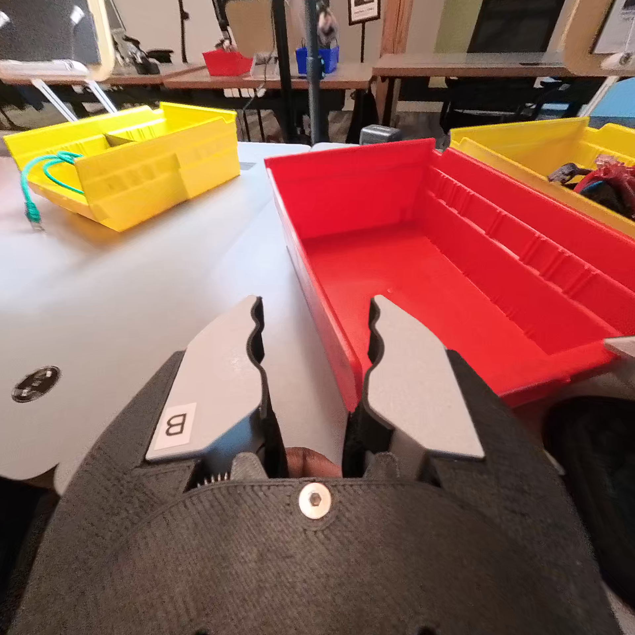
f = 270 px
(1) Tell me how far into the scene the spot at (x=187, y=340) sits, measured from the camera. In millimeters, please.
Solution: 259 mm
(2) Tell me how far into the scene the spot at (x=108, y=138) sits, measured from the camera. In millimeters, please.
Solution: 486 mm
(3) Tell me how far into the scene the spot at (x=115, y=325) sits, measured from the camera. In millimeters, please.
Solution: 275 mm
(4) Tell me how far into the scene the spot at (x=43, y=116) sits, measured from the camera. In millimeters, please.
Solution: 3336 mm
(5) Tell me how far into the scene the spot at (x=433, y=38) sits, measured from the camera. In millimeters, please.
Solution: 2963 mm
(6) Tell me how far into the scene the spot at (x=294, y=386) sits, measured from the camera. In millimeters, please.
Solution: 223 mm
